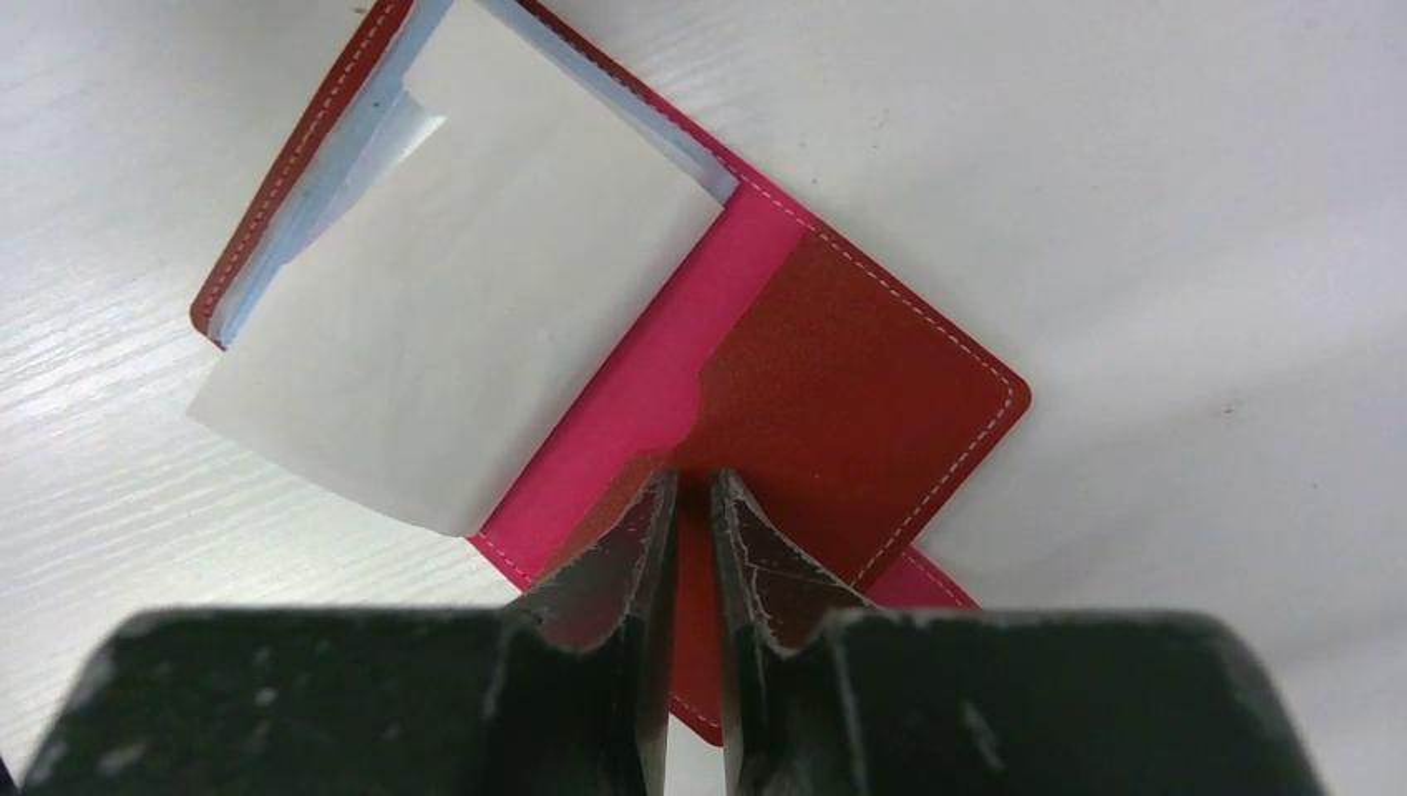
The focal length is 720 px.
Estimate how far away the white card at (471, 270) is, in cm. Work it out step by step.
Real size ≈ 9.1 cm
Opposite edges: (320, 484), (594, 97)
Size in pixels = √((594 − 320)² + (484 − 97)²) = 474 px
Distance from the camera = focal length × real size ÷ size in pixels = 720 × 9.1 ÷ 474 = 13.8 cm
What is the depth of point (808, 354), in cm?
15.1
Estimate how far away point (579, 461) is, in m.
0.159
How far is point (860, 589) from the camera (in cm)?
15.7
